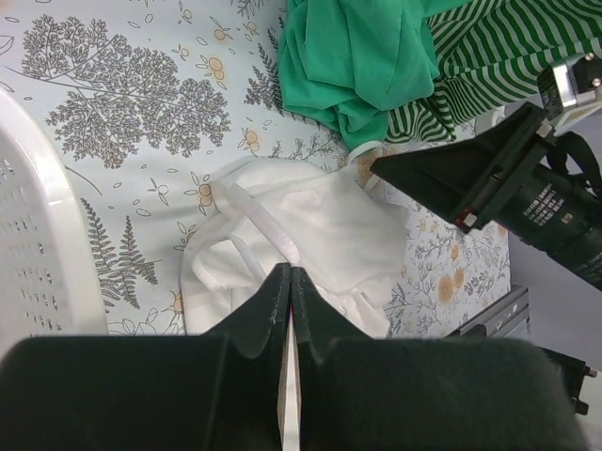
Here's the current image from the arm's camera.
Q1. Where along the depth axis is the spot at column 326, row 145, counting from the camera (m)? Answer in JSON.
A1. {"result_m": 0.354}

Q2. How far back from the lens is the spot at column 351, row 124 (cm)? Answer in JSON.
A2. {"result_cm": 33.9}

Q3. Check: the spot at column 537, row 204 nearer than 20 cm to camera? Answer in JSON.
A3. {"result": false}

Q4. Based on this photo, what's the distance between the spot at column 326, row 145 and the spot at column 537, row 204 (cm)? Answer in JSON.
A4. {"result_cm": 18.2}

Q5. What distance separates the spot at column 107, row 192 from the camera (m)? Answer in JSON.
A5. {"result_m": 0.230}

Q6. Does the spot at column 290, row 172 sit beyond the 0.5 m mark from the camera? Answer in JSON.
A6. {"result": false}

